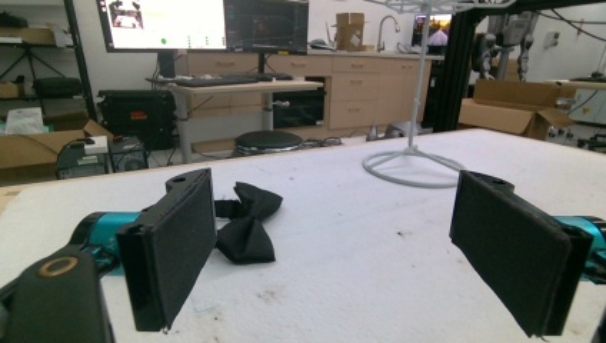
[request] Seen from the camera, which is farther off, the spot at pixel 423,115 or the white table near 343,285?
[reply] The spot at pixel 423,115
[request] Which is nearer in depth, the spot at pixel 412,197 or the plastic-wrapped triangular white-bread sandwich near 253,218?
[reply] The camera can't see the plastic-wrapped triangular white-bread sandwich from here.
